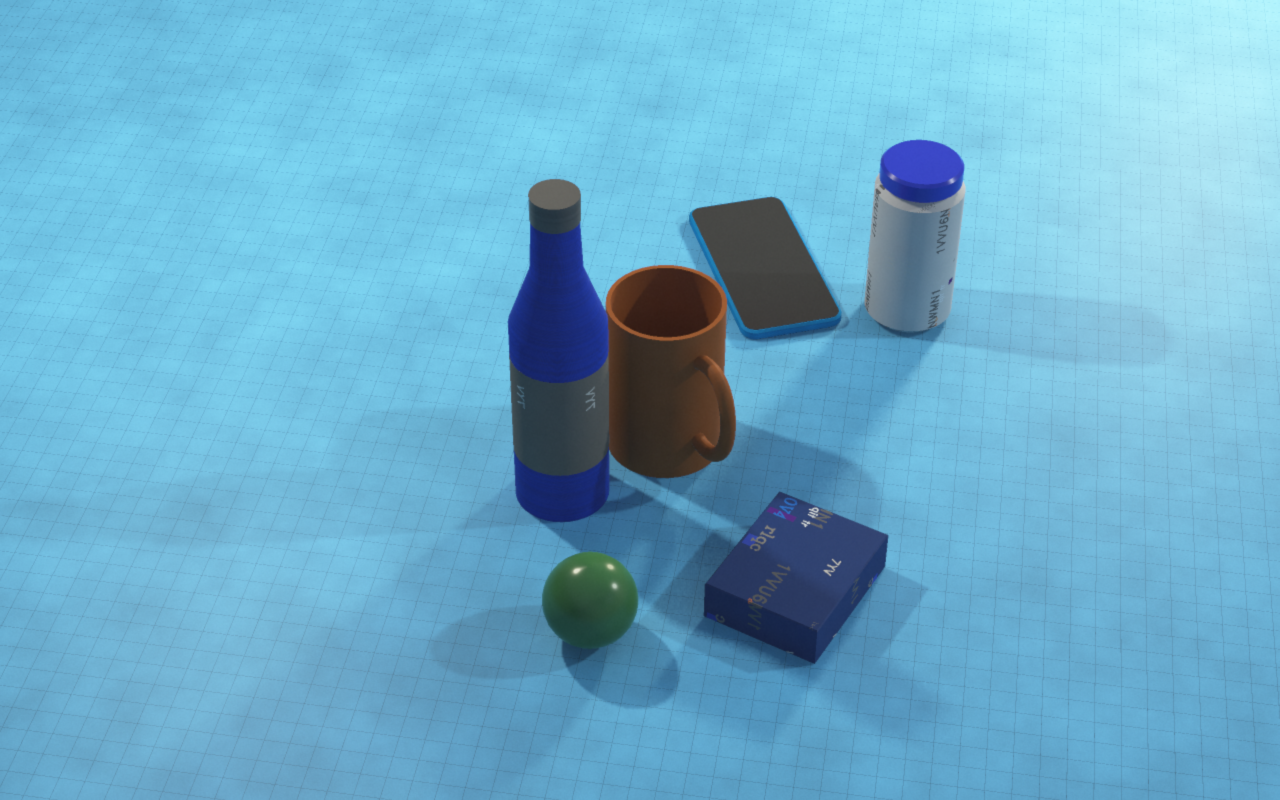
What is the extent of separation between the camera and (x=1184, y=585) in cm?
135.4

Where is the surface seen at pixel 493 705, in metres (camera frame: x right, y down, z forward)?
(-0.084, 0.176, 1.280)

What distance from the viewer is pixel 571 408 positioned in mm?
1333

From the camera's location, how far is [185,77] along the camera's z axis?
1778mm

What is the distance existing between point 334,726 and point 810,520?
1.026ft

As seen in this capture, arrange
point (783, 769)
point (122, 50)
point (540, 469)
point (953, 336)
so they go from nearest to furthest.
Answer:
point (783, 769) < point (540, 469) < point (953, 336) < point (122, 50)

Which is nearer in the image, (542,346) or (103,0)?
(542,346)

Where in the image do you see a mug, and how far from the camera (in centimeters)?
[668, 375], 136.8 centimeters

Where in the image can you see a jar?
(915,235)

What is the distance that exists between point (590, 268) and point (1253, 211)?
1.624 ft

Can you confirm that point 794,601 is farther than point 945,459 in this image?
No

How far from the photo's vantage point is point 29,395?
1.484m

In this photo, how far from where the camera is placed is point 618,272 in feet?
5.208

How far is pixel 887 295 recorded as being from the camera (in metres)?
1.516

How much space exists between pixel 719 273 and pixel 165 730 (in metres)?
0.528

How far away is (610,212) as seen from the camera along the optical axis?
5.387 feet

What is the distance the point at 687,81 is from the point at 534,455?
515 millimetres

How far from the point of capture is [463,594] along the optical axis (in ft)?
4.418

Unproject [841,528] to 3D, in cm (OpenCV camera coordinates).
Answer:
(12.2, 7.8, 135.0)
